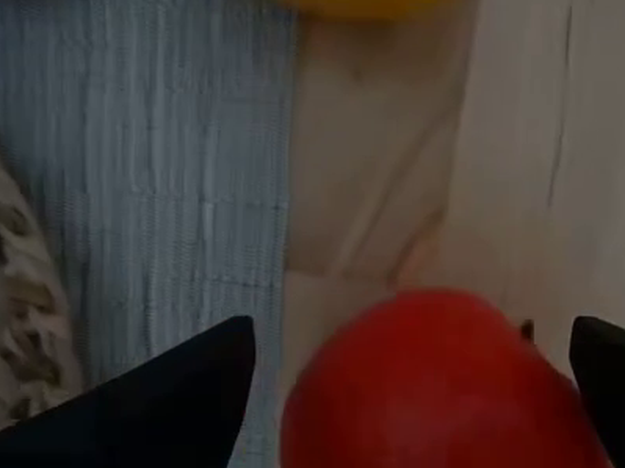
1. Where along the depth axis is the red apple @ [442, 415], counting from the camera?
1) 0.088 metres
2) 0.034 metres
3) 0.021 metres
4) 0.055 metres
1
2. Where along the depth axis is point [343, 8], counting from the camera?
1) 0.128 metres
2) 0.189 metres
1
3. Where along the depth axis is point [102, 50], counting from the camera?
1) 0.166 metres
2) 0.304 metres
1
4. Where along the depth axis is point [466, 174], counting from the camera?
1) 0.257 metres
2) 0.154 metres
2
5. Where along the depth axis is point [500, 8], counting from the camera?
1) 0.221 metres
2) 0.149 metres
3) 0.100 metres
2
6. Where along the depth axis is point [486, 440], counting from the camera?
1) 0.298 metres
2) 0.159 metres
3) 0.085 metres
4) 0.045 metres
3
